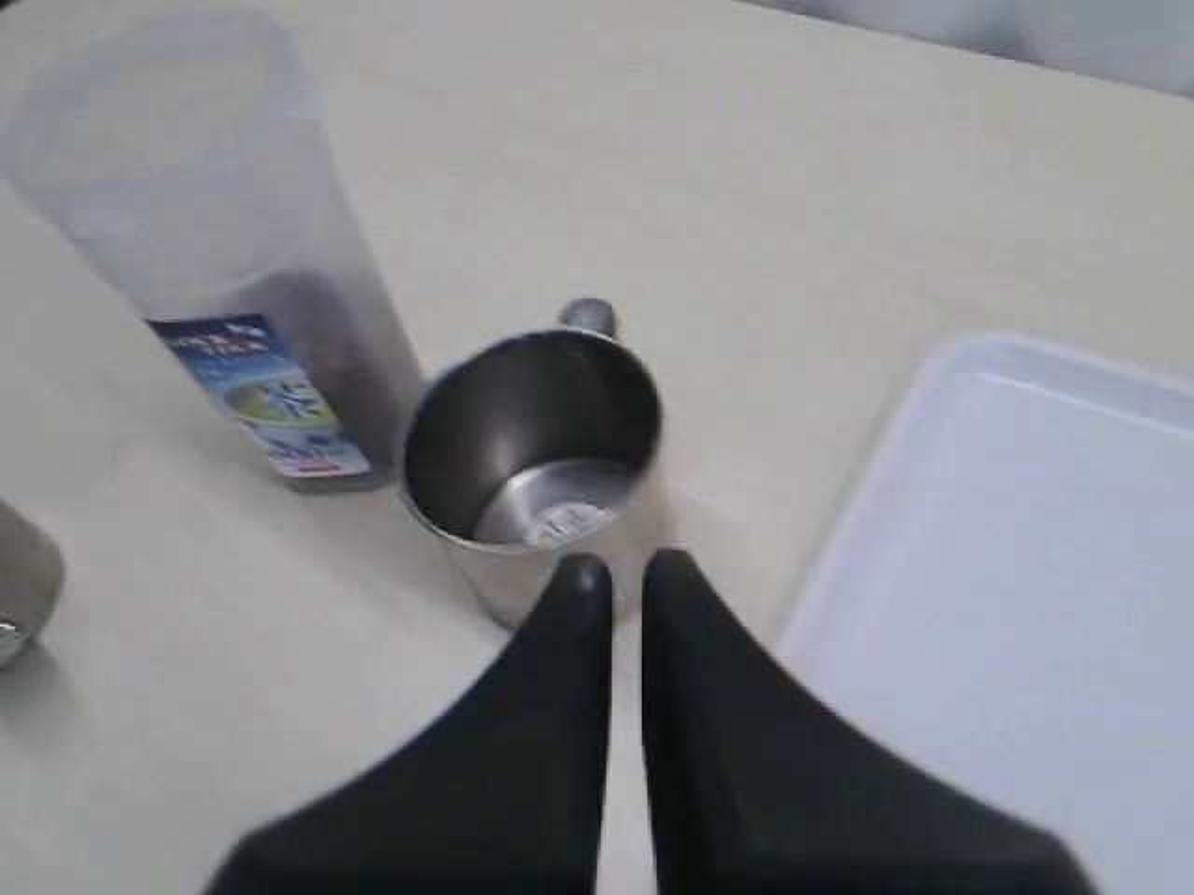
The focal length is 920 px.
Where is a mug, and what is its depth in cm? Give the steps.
Position in the image: (532, 439)
Endpoints: (478, 353), (629, 611)
Size in pixels = √((629 - 478)² + (611 - 353)²) = 299 px
Actual size ≈ 10.5 cm
Depth = focal length · actual size / size in pixels = 920 · 10.5 / 299 = 32.3 cm
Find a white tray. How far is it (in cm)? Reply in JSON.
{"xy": [993, 616], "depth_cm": 31.7}
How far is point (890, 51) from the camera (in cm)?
51.3
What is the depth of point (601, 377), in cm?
32.0
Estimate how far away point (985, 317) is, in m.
0.40
